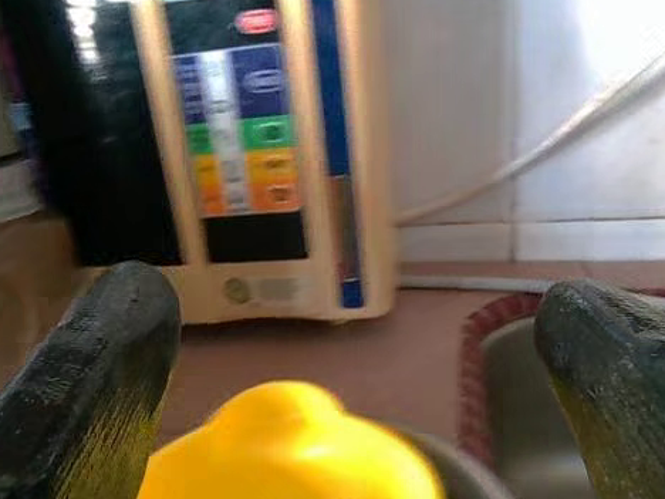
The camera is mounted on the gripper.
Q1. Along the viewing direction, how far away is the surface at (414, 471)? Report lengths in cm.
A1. It's about 18.9 centimetres away.

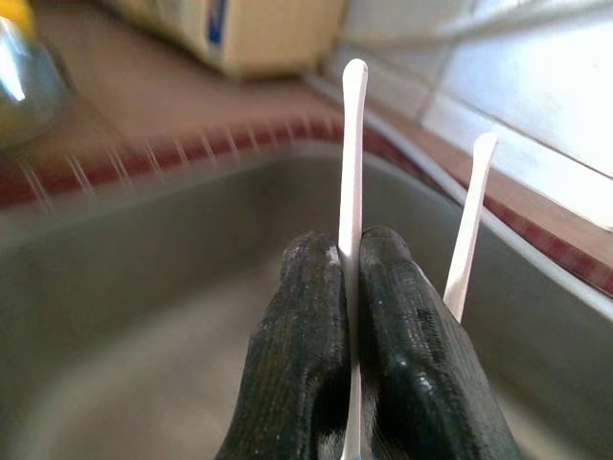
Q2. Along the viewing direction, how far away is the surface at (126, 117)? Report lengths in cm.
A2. It's about 23.0 centimetres away.

